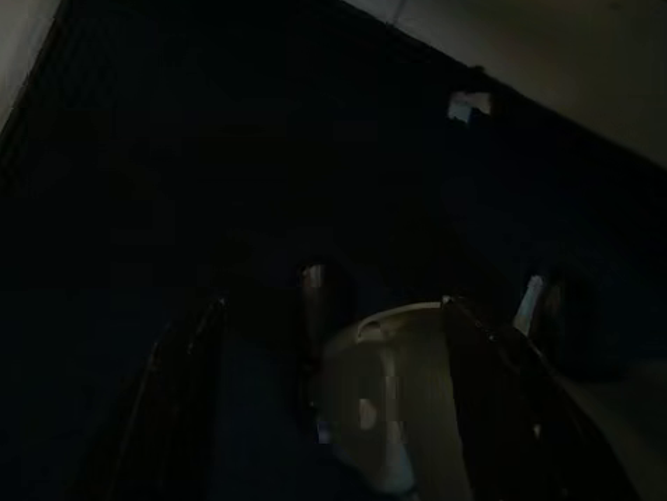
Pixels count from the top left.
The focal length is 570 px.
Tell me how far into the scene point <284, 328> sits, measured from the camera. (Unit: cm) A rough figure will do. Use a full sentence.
The z-distance from the camera to point <284, 328> is 63 centimetres.
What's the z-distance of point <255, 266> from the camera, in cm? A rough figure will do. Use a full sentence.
Measured from the camera, point <255, 266> is 62 centimetres away.
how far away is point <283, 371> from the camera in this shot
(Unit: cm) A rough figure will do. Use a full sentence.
The range from the camera to point <283, 371> is 63 centimetres.
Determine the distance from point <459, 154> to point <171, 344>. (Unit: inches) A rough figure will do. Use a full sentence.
Going straight from point <459, 154> to point <171, 344> covers 24 inches.
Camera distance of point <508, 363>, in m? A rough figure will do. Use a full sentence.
Point <508, 363> is at a depth of 0.09 metres.
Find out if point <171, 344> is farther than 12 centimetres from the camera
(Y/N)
N
